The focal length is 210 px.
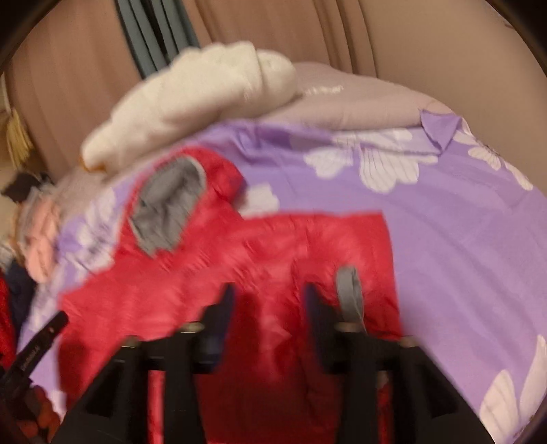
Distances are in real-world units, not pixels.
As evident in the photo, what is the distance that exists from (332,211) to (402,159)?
13.8 cm

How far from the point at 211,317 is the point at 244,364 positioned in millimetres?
39

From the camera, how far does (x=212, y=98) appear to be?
0.293m

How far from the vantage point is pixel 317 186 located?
250 millimetres

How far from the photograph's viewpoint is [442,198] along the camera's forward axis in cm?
17.4

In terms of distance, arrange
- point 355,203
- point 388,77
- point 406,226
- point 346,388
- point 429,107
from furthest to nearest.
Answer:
point 388,77
point 429,107
point 355,203
point 406,226
point 346,388

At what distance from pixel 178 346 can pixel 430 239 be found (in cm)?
20.5

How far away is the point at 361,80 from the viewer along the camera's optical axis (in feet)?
1.351

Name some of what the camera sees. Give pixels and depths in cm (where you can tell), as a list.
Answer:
- white plush goose [191,99]: 29.2 cm
- grey cuff [349,290]: 10.8 cm
- purple flowered sheet [462,256]
- red puffer jacket [274,253]
- grey-lined hood [168,205]: 26.3 cm

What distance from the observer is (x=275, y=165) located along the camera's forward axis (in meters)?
0.299

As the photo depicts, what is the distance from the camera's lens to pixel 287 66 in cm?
31.9

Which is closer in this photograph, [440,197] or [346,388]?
[346,388]

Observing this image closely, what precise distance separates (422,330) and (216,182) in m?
0.270

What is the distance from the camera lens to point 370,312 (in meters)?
0.108

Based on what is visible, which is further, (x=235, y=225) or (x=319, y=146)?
(x=319, y=146)

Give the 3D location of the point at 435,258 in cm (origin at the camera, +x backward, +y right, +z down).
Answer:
(-14.2, 14.2, 2.2)

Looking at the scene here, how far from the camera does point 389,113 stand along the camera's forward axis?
0.926 feet

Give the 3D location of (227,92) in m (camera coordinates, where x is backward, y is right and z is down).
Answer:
(-0.291, -0.081, -0.243)
